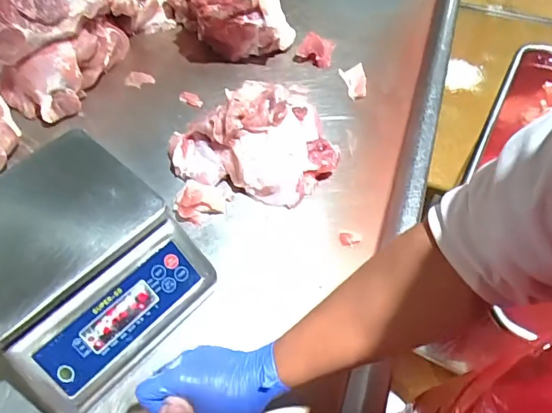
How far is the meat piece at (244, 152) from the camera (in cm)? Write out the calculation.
Opposite edges: (169, 149), (339, 149)
True size ~ 24.7 cm
Size in pixels = 339 - 169 = 170 px
Focal length ~ 460 px
Distance = focal length * true size / size in pixels = 460 * 24.7 / 170 = 66.8 cm
